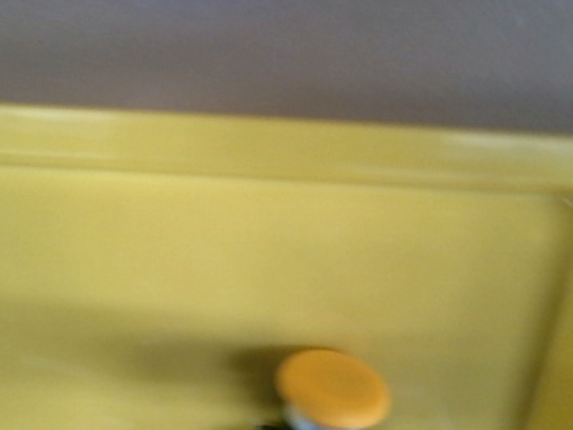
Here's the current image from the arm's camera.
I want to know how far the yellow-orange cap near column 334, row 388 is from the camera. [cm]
19.7
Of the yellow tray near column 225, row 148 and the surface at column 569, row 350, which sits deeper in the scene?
surface at column 569, row 350
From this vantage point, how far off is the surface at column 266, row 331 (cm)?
21.0
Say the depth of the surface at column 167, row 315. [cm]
20.5
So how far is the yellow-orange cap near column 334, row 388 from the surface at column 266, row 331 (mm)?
33
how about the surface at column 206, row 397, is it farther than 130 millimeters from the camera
yep
